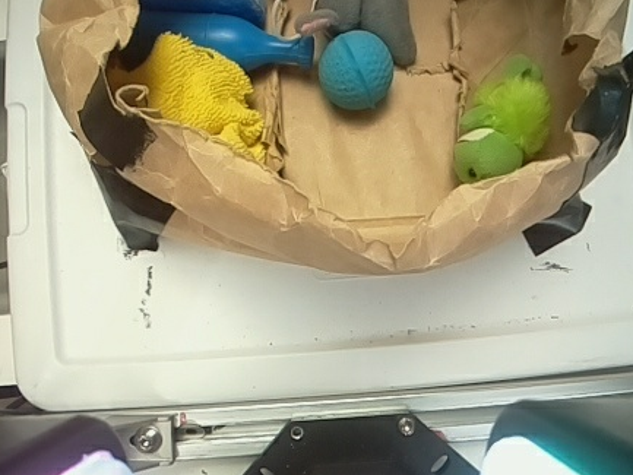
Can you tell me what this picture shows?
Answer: A crinkled brown paper container holding a yellow fuzzy cloth, a blue bottle-like object, a textured blue ball, a grey item and a fuzzy green toy sits on a white surface, with parts of a gripper at the bottom edge.
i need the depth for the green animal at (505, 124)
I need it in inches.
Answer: around 9.8 inches
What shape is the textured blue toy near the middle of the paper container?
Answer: Round, like a ball
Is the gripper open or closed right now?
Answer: It looks open
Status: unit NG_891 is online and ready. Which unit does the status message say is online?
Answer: NG_891
